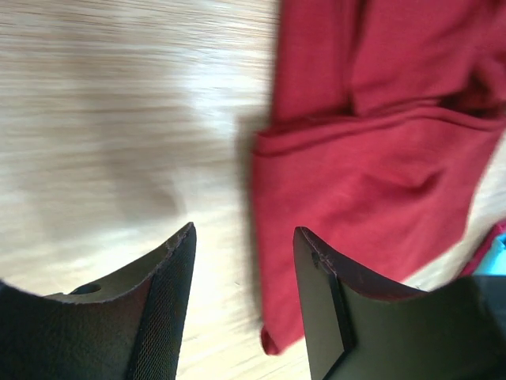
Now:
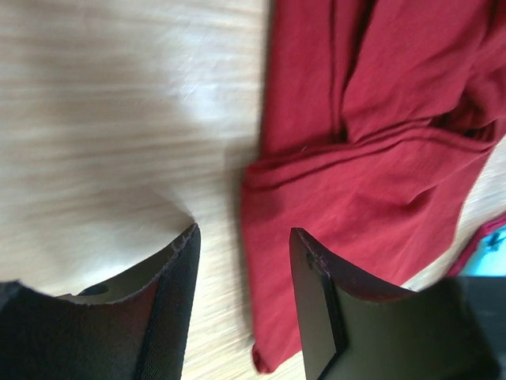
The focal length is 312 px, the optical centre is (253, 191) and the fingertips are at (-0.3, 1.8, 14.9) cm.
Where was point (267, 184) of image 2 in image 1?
[277, 150]
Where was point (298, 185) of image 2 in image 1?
[307, 155]
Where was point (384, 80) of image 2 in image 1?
[390, 55]
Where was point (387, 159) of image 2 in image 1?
[394, 137]
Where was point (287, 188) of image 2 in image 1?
[296, 157]
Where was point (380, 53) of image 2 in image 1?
[385, 27]
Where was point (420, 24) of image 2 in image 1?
[424, 0]
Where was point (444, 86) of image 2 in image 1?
[450, 65]
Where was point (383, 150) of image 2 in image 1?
[390, 126]
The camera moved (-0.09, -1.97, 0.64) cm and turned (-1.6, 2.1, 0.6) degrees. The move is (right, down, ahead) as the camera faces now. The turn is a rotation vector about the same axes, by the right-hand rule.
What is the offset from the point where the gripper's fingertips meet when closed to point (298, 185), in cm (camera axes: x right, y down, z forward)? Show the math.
In image 1: (307, 155)
Lens distortion: small
Corrected for the turn = (307, 155) rotated by (1.6, -2.1, -0.6) degrees = (295, 146)
Parallax in y = 146 − 185 = -39 px
Pixels from centre = 146 − 191 = -45 px
Depth = (focal length × move down − pixels from centre × move ahead) ÷ parallax = (312 × (-1.97) − (-45) × 0.64) ÷ (-39) = (-614.64 − (-28.8)) ÷ (-39) = -585.84 ÷ (-39) = 15.0 cm
Right of the camera = (x − centre x) × depth ÷ focal length = (298 − 253) × 15.0 ÷ 312 = 2.2 cm
Down from the camera = (y − centre y) × depth ÷ focal length = (185 − 191) × 15.0 ÷ 312 = -0.3 cm
From the fingertips = (right, down, depth) − fingertips = (2.2, -0.3, 15.0) − (-0.3, 1.8, 14.9) = (2.5, -2.1, 0.1) cm
If I closed now, would that point be between the fingertips? no
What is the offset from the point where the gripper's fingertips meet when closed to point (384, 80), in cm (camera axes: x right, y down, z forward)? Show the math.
In image 1: (390, 55)
Lens distortion: small
Corrected for the turn = (390, 55) rotated by (1.6, -2.1, -0.6) degrees = (377, 45)
Parallax in y = 45 − 80 = -35 px
Pixels from centre = 45 − 191 = -146 px
Depth = (focal length × move down − pixels from centre × move ahead) ÷ parallax = (312 × (-1.97) − (-146) × 0.64) ÷ (-35) = (-614.64 − (-93.44)) ÷ (-35) = -521.2 ÷ (-35) = 14.9 cm
Right of the camera = (x − centre x) × depth ÷ focal length = (384 − 253) × 14.9 ÷ 312 = 6.3 cm
Down from the camera = (y − centre y) × depth ÷ focal length = (80 − 191) × 14.9 ÷ 312 = -5.3 cm
From the fingertips = (right, down, depth) − fingertips = (6.3, -5.3, 14.9) − (-0.3, 1.8, 14.9) = (6.6, -7.1, 0.0) cm
If I closed now, would that point be between the fingertips? no
